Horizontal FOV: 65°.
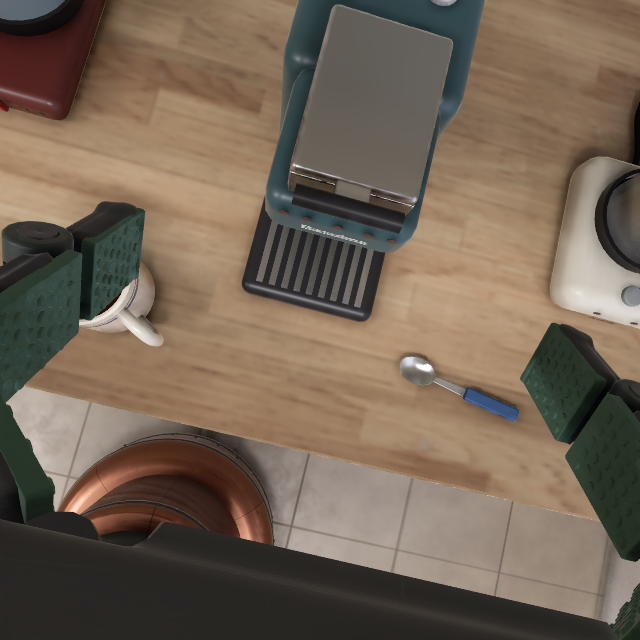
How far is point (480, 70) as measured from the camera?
54.4 cm

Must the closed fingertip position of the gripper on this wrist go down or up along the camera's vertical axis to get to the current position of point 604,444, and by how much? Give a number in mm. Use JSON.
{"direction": "down", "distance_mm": 39}

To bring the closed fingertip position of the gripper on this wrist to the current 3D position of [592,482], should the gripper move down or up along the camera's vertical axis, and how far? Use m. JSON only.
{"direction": "down", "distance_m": 0.050}

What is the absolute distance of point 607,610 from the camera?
140.6 cm

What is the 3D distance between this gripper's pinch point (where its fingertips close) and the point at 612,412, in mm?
84

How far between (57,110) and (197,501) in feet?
2.606

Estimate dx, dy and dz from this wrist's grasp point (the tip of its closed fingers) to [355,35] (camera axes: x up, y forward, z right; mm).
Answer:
(149, 106, 11)

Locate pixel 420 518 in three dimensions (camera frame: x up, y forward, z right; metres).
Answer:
(-0.552, 1.395, 0.279)

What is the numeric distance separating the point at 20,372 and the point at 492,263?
488 millimetres

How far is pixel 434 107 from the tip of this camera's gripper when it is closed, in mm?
163

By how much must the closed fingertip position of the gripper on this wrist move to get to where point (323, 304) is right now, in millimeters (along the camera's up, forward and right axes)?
(8, 308, -5)

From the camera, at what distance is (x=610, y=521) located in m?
0.122

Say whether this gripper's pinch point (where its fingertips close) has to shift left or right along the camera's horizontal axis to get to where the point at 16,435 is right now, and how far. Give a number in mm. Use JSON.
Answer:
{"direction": "left", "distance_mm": 52}

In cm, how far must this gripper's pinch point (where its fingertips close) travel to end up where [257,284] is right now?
31.1

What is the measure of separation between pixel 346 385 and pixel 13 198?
367 mm

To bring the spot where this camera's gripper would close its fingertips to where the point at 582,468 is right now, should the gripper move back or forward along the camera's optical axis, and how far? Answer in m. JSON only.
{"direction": "back", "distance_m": 0.034}

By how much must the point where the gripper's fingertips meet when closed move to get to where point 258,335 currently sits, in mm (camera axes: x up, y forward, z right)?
(-22, 321, -69)

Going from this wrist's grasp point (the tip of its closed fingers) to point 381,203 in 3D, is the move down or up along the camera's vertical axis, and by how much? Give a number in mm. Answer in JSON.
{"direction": "up", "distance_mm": 59}

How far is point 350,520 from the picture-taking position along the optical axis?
137.5 centimetres

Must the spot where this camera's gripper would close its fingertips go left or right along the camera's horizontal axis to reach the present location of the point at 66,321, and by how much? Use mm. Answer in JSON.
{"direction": "left", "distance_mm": 72}
